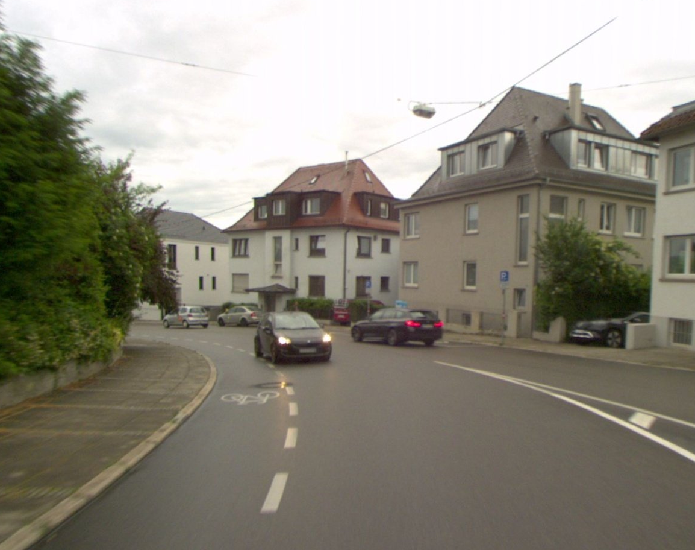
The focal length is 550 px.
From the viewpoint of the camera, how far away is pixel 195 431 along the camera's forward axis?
25.9 ft

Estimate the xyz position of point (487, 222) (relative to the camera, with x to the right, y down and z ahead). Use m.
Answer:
(7.32, -2.63, 27.78)

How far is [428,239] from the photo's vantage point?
32.7 m

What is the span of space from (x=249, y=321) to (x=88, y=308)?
27.1m

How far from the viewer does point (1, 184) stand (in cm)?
654

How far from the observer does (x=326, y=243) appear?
138 feet

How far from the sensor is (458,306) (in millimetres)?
29860

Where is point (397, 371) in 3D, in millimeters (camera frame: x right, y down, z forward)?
(1356, 2470, 13829)

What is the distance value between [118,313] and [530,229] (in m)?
17.6

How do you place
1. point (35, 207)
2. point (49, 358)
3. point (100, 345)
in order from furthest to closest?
point (100, 345) → point (49, 358) → point (35, 207)

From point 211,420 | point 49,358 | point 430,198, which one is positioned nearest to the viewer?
point 211,420

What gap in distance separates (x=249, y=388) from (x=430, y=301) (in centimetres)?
2145

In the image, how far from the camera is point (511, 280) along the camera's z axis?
2605cm

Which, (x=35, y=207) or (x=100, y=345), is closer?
(x=35, y=207)

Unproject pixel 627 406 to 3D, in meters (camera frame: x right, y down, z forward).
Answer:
(4.65, 2.17, 8.50)

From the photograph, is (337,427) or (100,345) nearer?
(337,427)

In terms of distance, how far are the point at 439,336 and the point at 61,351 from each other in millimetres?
12576

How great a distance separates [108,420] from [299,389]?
4130 millimetres

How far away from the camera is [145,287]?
17.1 meters

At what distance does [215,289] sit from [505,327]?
38276mm

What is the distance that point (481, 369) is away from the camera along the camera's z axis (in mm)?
13756

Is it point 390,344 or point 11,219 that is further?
point 390,344

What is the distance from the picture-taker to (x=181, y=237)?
53.6m
